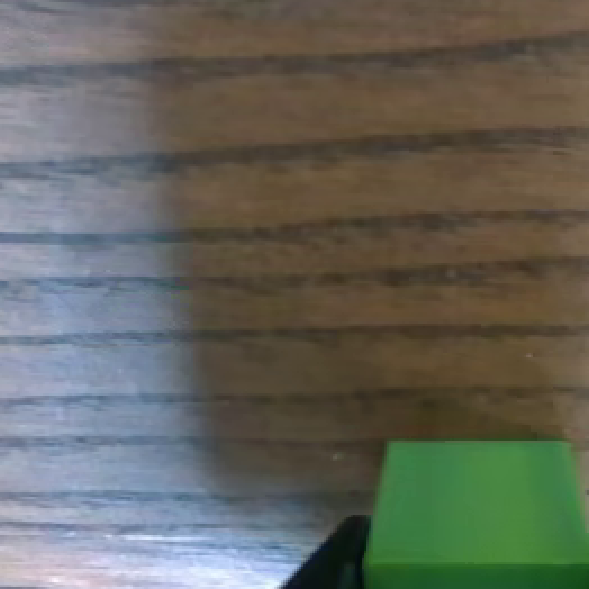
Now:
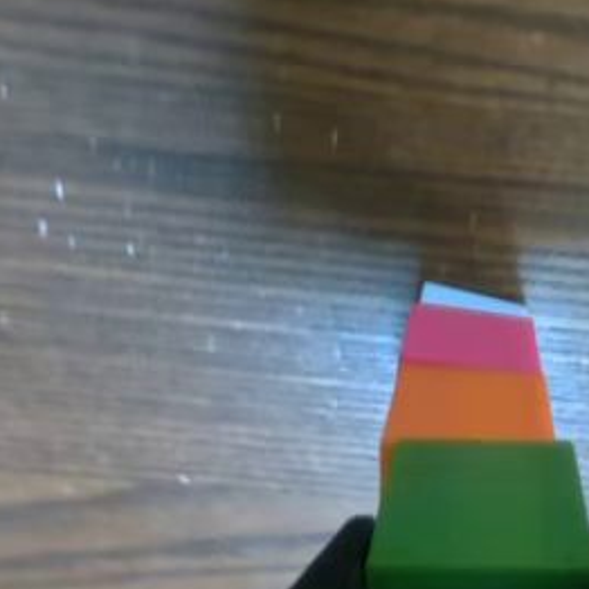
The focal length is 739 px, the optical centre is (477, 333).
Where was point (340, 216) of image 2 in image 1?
out of view
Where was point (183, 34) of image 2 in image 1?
out of view
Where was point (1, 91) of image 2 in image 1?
out of view
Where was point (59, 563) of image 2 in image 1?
out of view
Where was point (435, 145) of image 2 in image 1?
out of view
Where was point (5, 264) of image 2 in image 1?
out of view
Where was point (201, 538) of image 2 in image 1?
out of view
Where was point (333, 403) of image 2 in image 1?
out of view
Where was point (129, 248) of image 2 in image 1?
out of view
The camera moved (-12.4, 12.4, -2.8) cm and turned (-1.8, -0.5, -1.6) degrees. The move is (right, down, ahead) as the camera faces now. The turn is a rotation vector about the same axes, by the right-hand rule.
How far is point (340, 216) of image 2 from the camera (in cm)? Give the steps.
Match in image 1: out of view, so can't triangulate
Estimated depth ≈ 17.1 cm
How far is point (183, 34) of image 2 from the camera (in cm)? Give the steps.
Match in image 1: out of view, so can't triangulate
Estimated depth ≈ 15.6 cm
